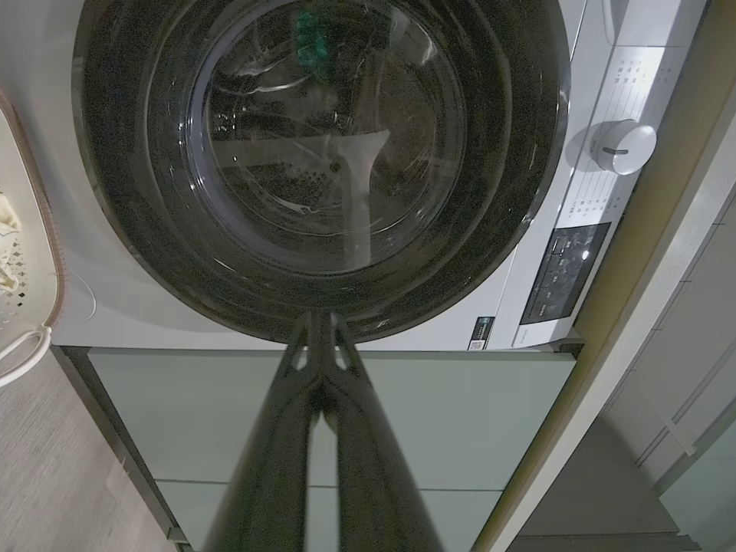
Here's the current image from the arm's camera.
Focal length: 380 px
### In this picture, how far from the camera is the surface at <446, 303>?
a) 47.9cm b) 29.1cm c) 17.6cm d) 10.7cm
a

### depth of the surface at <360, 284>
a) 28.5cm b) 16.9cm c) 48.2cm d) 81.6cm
c

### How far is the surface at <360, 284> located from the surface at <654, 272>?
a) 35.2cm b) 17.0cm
a

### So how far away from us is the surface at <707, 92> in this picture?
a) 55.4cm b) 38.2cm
b

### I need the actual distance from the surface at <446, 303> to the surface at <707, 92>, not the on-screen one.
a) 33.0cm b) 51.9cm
a

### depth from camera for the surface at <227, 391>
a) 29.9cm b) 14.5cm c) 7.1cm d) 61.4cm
d

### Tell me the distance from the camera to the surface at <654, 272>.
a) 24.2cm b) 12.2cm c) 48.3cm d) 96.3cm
c

